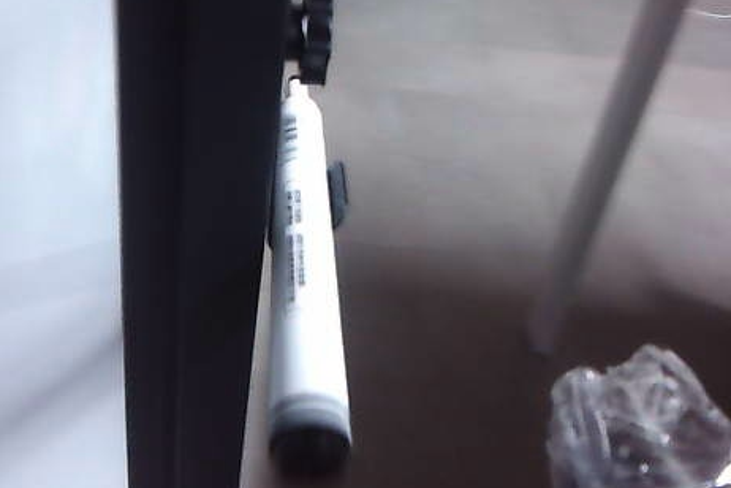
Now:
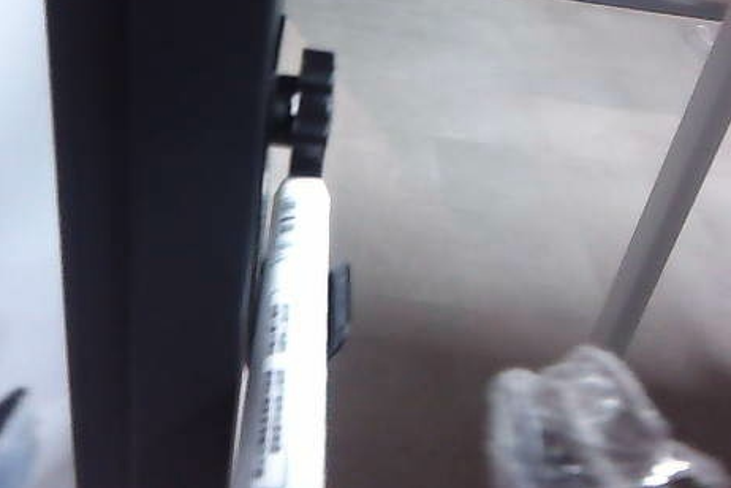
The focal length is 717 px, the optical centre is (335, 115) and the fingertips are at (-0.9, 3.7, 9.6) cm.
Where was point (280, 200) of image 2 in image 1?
[284, 115]
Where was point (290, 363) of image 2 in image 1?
[305, 231]
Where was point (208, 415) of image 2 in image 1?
[235, 285]
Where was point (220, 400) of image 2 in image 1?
[247, 273]
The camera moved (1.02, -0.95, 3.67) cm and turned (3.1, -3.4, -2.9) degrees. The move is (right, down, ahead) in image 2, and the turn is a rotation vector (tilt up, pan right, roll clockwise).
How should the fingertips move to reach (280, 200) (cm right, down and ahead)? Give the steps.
In image 1: (284, 115)
Lens distortion: small
Corrected for the turn = (284, 115) rotated by (-3.1, 3.4, 2.9) degrees = (326, 152)
Parallax in y = 152 - 200 = -48 px
Pixels from centre = 152 - 115 = 37 px
Depth = (focal length * move down - pixels from centre * move ahead) / parallax = (717 * (-0.95) - 37 * 3.67) / (-48) = (-681.15 - 135.79) / (-48) = -816.94 / (-48) = 17.0 cm
Right of the camera = (x - centre x) * depth / focal length = (280 - 335) * 17.0 / 717 = -1.3 cm
Down from the camera = (y - centre y) * depth / focal length = (200 - 115) * 17.0 / 717 = 2.0 cm
From the fingertips = (right, down, depth) - fingertips = (-1.3, 2.0, 17.0) - (-0.9, 3.7, 9.6) = (-0.4, -1.7, 7.4) cm
Would closing now pinch that exact spot? no
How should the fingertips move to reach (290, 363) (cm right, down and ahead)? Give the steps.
In image 1: (305, 231)
Lens distortion: small
Corrected for the turn = (305, 231) rotated by (-3.1, 3.4, 2.9) degrees = (341, 270)
Parallax in y = 270 - 363 = -93 px
Pixels from centre = 270 - 115 = 155 px
Depth = (focal length * move down - pixels from centre * move ahead) / parallax = (717 * (-0.95) - 155 * 3.67) / (-93) = (-681.15 - 568.85) / (-93) = -1250 / (-93) = 13.4 cm
Right of the camera = (x - centre x) * depth / focal length = (290 - 335) * 13.4 / 717 = -0.8 cm
Down from the camera = (y - centre y) * depth / focal length = (363 - 115) * 13.4 / 717 = 4.6 cm
From the fingertips = (right, down, depth) - fingertips = (-0.8, 4.6, 13.4) - (-0.9, 3.7, 9.6) = (0.1, 0.9, 3.8) cm
Would closing now pinch that exact spot? no
